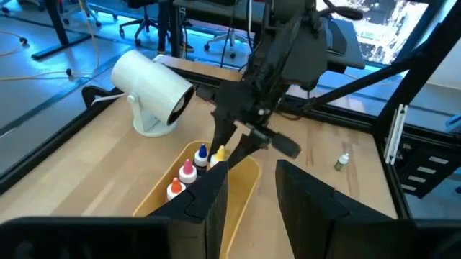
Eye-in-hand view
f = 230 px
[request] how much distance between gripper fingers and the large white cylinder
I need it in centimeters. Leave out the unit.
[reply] 42.7
